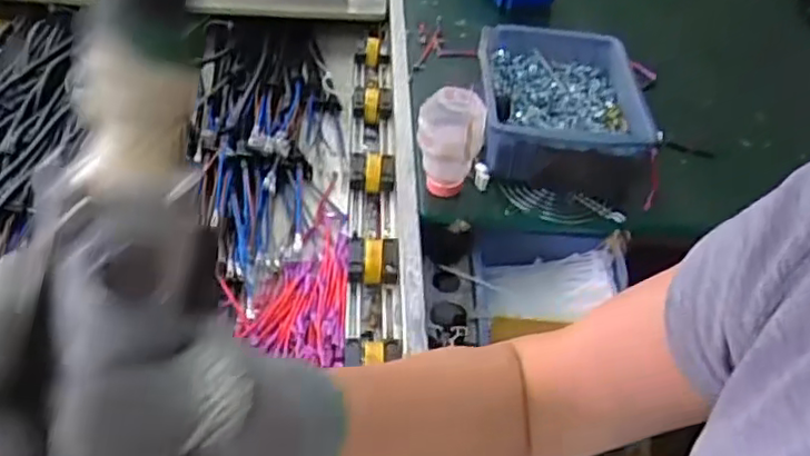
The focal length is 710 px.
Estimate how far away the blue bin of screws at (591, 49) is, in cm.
86.2
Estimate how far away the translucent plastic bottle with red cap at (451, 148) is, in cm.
76.1
